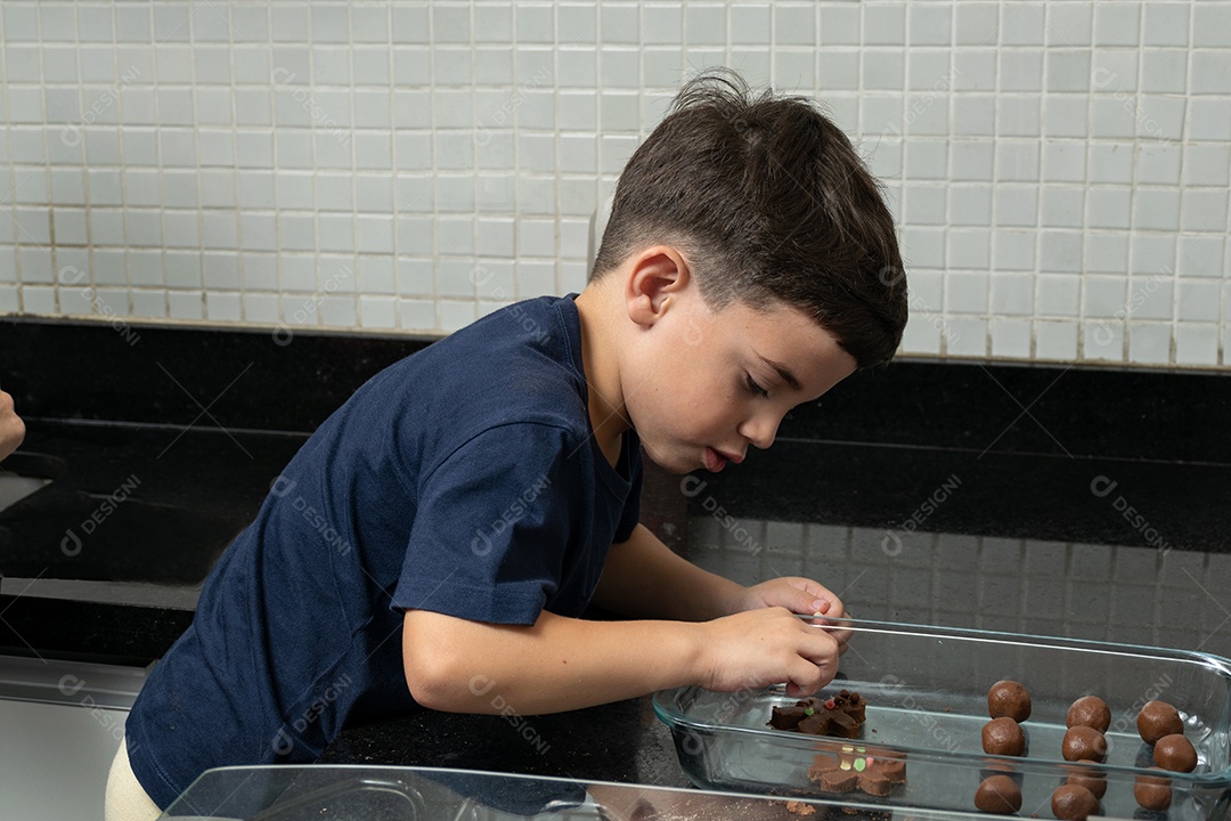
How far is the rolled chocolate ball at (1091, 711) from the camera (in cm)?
84.5
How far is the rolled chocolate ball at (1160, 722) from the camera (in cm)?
81.9
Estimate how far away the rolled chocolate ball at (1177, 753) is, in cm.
77.6
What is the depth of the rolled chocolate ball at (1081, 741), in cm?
80.7
